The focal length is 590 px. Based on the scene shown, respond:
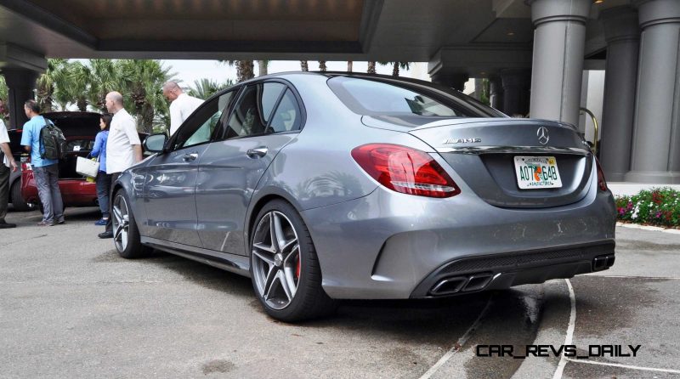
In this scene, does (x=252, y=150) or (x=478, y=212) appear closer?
(x=478, y=212)

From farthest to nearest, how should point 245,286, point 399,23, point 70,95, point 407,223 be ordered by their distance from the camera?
point 70,95
point 399,23
point 245,286
point 407,223

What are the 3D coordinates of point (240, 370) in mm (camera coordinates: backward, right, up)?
(-2773, -471, -852)

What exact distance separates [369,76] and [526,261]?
1694 mm

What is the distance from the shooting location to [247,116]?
413cm

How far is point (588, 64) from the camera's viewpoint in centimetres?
2480

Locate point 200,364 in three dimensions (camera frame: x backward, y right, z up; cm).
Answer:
(-285, -68, -85)

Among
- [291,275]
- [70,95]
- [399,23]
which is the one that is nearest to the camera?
[291,275]

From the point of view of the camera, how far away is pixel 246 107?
4.20 metres

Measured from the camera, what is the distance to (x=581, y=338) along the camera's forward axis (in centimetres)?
310

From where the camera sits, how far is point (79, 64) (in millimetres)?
38656

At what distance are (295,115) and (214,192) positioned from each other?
34.7 inches

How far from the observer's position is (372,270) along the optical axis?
2.94 metres

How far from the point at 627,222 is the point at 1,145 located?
906 centimetres

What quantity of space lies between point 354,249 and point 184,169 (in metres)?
2.09

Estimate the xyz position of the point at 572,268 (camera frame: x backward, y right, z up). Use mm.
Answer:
(-3160, 1250, -423)

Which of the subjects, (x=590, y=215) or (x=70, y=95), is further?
(x=70, y=95)

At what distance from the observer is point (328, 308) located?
11.1 ft

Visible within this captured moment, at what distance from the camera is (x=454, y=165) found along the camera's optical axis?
2.92m

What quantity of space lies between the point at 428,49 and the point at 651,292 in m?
18.7

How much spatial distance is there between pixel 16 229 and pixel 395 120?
23.9 feet

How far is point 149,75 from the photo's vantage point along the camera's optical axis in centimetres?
3819

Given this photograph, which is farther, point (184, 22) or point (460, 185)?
point (184, 22)
